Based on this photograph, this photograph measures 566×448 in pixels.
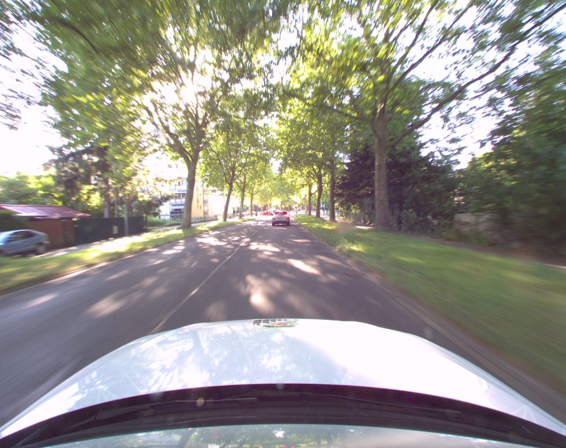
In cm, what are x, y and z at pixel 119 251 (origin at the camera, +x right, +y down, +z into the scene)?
(-587, 97, 991)

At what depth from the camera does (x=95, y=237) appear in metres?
21.5

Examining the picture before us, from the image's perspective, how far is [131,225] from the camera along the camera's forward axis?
1044 inches

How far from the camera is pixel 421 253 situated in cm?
827

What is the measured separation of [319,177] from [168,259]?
3877cm

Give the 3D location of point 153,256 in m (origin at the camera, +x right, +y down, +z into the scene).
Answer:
(-4.52, 1.09, 9.68)

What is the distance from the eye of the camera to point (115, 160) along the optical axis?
1970 cm

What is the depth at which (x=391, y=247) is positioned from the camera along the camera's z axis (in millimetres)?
9592

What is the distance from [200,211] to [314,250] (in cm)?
5891

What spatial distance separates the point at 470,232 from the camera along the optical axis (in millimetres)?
17076

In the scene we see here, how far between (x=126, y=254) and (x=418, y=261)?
934 centimetres

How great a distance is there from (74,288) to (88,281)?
0.66m

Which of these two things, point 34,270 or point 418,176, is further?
point 418,176

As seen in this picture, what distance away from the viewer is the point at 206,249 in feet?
37.6

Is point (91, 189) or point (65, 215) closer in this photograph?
point (65, 215)

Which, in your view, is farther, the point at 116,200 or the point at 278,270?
the point at 116,200

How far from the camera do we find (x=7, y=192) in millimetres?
23065

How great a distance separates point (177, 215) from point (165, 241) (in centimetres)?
3933

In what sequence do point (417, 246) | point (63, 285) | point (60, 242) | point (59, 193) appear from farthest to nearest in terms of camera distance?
point (59, 193) → point (60, 242) → point (417, 246) → point (63, 285)

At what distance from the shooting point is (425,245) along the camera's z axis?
9.80 metres

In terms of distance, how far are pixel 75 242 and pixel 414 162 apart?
1072 inches

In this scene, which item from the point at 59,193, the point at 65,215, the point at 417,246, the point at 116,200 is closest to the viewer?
the point at 417,246

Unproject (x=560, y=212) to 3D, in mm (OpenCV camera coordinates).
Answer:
(10365, -455, 11084)
